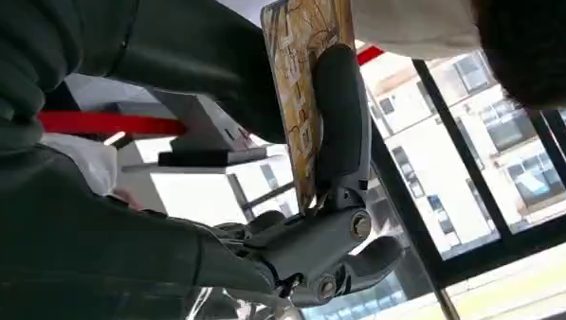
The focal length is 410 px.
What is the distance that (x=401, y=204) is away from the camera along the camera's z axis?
346.9cm

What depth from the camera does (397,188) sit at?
346.5cm

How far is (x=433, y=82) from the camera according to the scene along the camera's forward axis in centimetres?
321.3

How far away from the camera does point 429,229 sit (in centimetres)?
344.0

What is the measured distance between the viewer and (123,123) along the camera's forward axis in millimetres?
1030

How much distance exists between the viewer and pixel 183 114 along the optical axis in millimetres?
1221

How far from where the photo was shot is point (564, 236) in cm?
300.3

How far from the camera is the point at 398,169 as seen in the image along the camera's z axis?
136.14 inches

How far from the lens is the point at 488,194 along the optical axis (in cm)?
319.4
